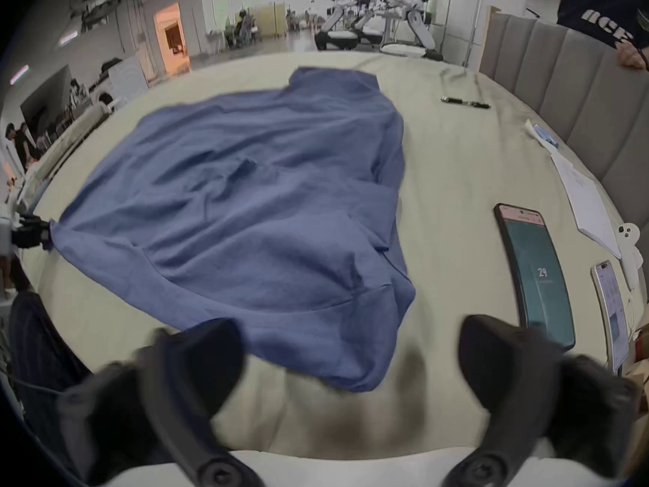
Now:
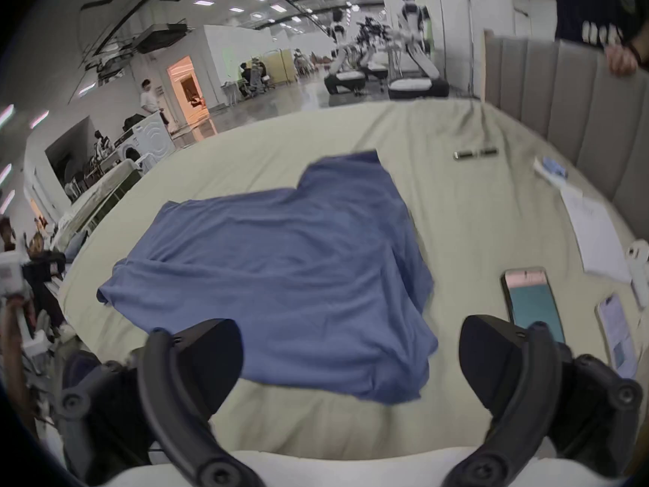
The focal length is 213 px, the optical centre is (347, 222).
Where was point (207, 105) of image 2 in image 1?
[188, 53]
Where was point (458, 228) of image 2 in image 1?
[445, 155]
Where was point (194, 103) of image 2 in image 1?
[175, 51]
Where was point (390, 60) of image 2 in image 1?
[386, 27]
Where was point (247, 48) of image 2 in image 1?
out of view
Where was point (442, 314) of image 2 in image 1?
[426, 236]
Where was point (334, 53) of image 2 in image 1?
[330, 11]
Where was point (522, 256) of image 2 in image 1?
[515, 196]
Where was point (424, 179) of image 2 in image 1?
[410, 110]
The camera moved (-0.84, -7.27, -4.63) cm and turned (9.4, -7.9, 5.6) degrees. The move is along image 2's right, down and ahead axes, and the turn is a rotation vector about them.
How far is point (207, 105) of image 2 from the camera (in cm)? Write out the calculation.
Same point in image 1: (188, 53)
Lens distortion: too large to triangulate
Estimated depth ~ 549.0 cm
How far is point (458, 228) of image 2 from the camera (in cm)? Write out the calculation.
Same point in image 1: (445, 155)
Lens distortion: too large to triangulate
Estimated depth ~ 30.3 cm
